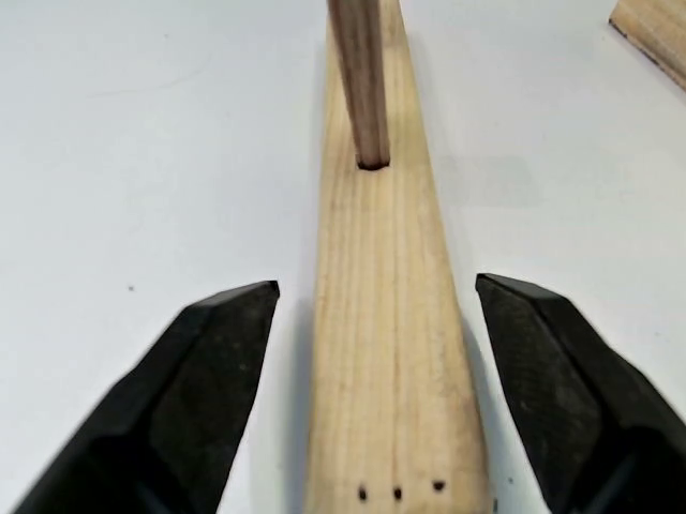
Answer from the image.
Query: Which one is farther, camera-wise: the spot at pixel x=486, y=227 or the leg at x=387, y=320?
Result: spot at pixel x=486, y=227
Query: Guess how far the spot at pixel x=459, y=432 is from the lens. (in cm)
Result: 7
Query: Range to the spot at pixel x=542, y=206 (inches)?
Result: 5
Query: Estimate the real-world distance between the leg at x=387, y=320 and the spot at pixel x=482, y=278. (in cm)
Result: 3
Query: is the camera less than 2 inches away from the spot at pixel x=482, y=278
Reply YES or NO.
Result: NO
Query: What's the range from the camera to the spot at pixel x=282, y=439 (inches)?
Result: 4
